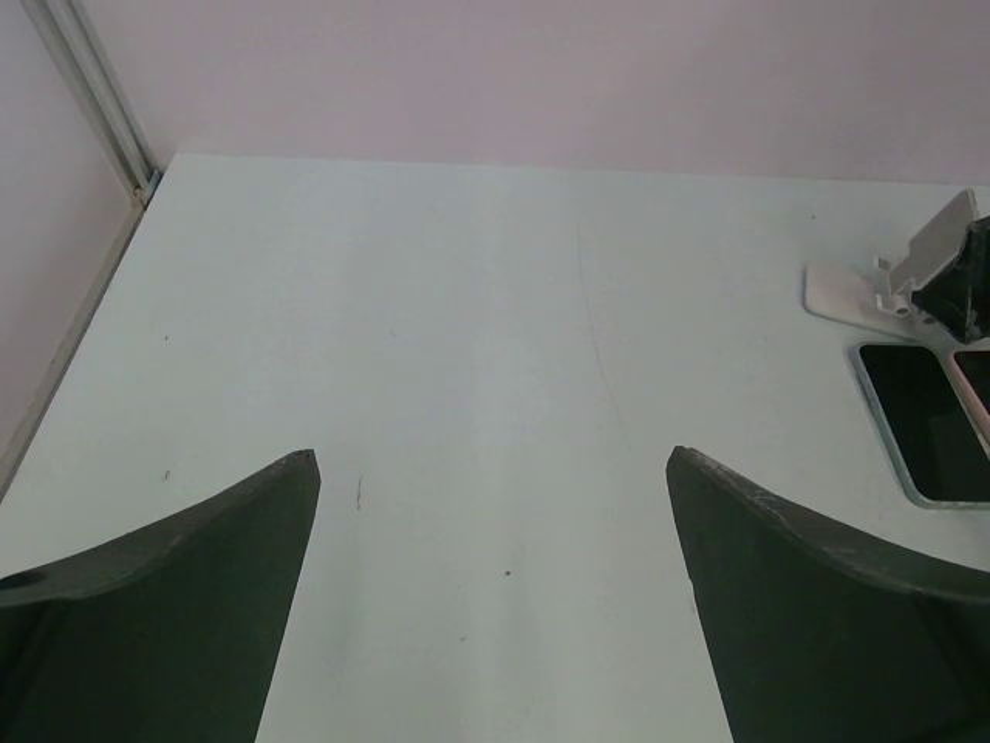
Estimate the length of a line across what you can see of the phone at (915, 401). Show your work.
Real span: about 14.8 cm
Edge pixels: (892, 344), (959, 505)
Span in the image = sqrt((959 - 892)^2 + (505 - 344)^2) = 174 px
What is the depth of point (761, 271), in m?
0.585
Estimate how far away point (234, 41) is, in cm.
54.3
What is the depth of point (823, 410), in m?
0.495
